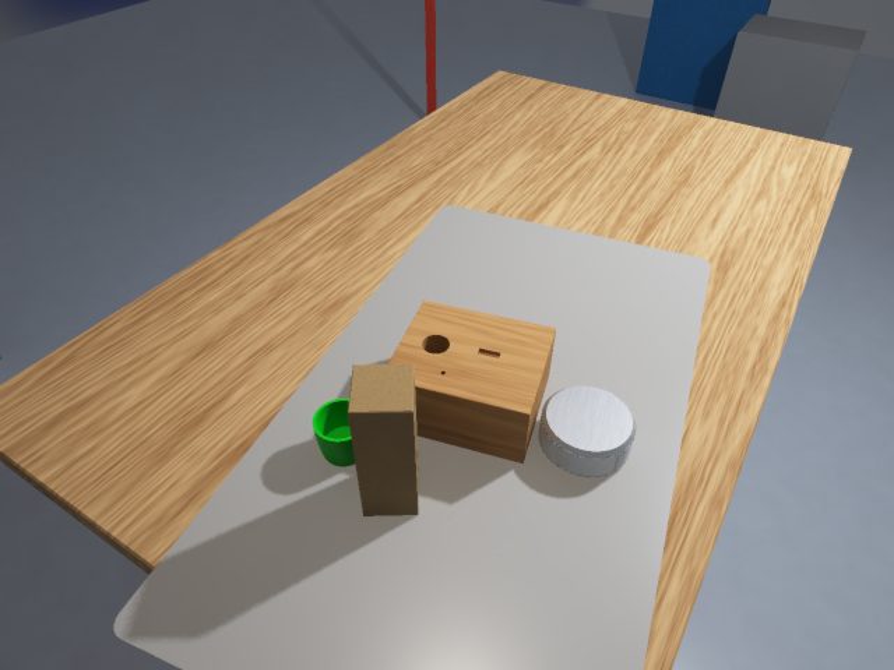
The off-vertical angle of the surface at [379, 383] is 90 degrees.
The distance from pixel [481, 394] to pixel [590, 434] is 103 millimeters.
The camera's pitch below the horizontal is 42 degrees.
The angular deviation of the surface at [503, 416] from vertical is 1 degree.
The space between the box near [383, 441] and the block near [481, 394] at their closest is 34 millimeters.
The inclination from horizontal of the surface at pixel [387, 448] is 90 degrees.
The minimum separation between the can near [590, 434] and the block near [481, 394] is 5 millimeters.
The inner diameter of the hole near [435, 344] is 26 millimeters.
